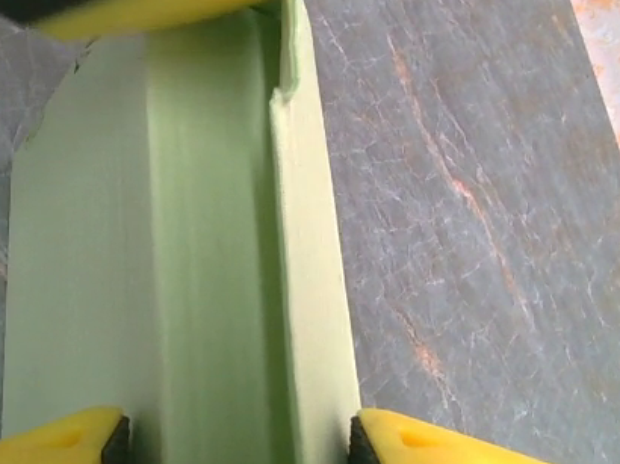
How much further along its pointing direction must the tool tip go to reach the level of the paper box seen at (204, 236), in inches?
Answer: 0.3 inches
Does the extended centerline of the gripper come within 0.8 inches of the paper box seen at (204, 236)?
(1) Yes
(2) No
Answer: 2
